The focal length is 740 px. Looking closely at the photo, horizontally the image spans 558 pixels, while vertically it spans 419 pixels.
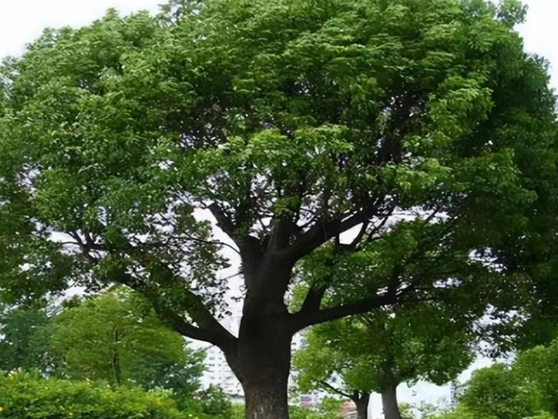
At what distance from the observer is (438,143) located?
7606 mm

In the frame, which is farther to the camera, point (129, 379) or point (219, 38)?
point (129, 379)

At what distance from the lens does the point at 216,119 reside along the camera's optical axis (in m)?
8.50

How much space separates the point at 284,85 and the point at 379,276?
3.06 m

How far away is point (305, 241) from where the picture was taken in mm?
9452

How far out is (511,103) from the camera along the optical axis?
9011mm

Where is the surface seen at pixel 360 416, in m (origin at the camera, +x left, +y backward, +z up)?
(-2.47, -22.69, -6.30)

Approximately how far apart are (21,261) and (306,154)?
4260 mm

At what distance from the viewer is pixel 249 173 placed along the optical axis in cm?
755

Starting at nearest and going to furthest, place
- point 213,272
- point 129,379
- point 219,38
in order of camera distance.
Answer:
point 219,38, point 213,272, point 129,379

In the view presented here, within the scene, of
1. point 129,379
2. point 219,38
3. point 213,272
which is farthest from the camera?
point 129,379

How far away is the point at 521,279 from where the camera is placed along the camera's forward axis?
31.3 feet

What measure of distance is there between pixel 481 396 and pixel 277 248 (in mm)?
15934

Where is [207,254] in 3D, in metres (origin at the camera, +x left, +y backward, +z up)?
(0.96, -9.89, -0.60)

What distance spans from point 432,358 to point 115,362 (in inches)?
331

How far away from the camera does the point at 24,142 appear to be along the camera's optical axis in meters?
8.51

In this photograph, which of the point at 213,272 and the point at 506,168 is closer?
the point at 506,168

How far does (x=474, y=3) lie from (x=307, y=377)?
1440cm

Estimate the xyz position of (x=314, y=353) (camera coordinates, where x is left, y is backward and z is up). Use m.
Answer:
(-0.98, -20.77, -4.03)

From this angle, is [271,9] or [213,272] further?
[213,272]

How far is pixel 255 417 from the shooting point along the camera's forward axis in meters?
9.36

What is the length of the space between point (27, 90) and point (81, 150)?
2.07 metres

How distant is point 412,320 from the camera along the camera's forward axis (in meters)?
11.0
